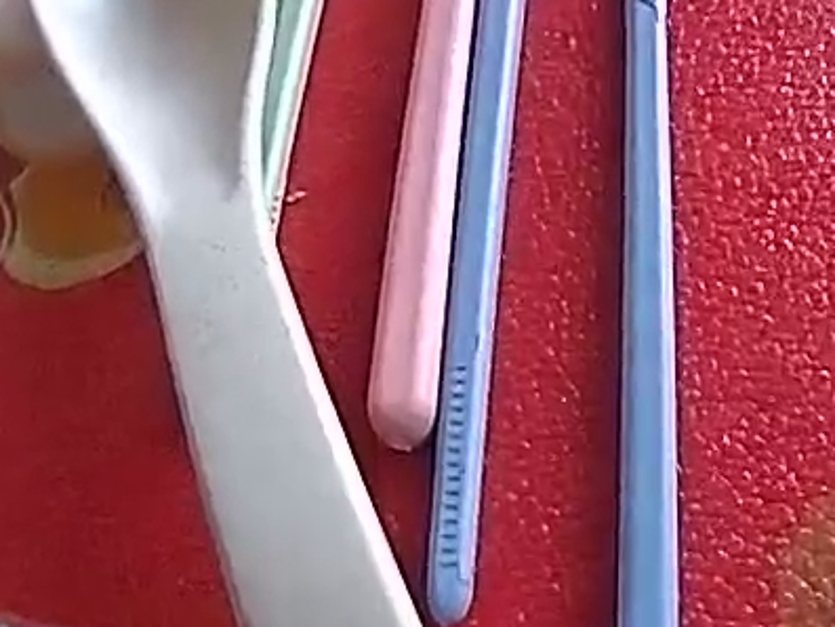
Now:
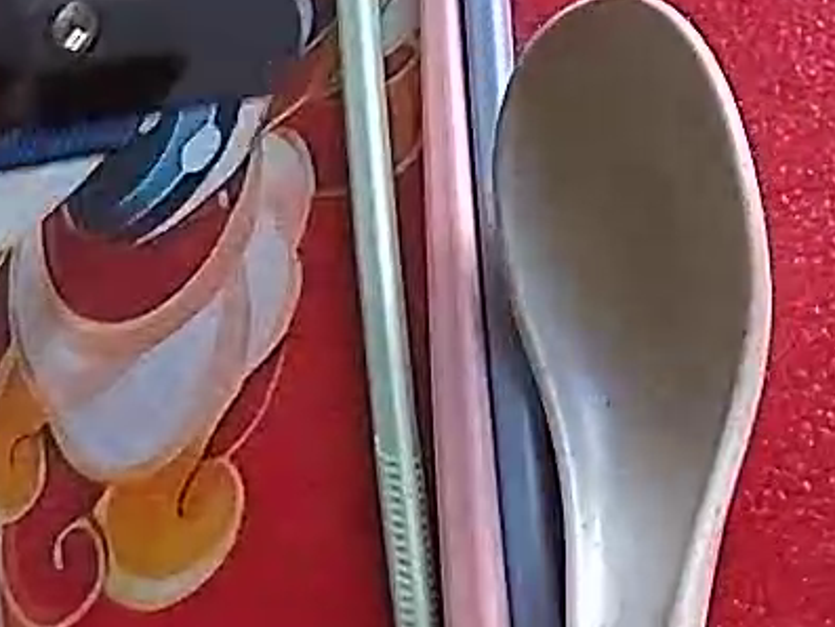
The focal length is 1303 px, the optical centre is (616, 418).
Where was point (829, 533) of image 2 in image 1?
[775, 334]
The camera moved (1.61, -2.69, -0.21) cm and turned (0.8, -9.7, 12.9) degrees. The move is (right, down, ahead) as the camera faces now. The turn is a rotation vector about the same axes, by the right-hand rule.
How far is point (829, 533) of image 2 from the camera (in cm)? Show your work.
Match in image 1: (775, 334)
Lens distortion: small
Corrected for the turn = (775, 334) rotated by (-0.8, 9.7, -12.9) degrees = (982, 290)
Parallax in y = 290 − 533 = -243 px
Pixels from centre = 290 − 418 = -128 px
Depth = (focal length × move down − pixels from centre × move ahead) / parallax = (1303 × (-2.69) − (-128) × (-0.21)) / (-243) = (-3505.07 − 26.88) / (-243) = -3531.95 / (-243) = 14.5 cm
